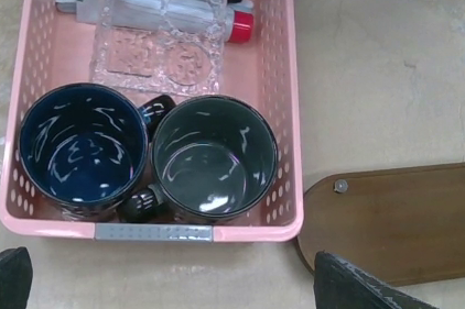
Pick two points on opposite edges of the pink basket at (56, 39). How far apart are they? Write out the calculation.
True span ≈ 21.0 cm
Opposite edges: (13, 77), (296, 79)
Span in pixels = √((296 − 13)² + (79 − 77)²) = 283 px
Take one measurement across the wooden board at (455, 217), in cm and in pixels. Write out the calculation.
True span ≈ 9.9 cm
Opposite edges: (450, 165), (461, 276)
Span in pixels = √((461 − 450)² + (276 − 165)²) = 112 px
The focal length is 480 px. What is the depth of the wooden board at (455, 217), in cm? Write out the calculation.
Distance = focal length × true span ÷ span in pixels = 480 × 9.9 ÷ 112 = 42.4 cm
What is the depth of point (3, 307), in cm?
12.7
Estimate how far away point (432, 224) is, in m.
0.411
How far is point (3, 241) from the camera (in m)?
0.389
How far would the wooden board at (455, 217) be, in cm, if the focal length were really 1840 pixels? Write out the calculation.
Distance = focal length × true span ÷ span in pixels = 1840 × 9.9 ÷ 112 = 162.6 cm
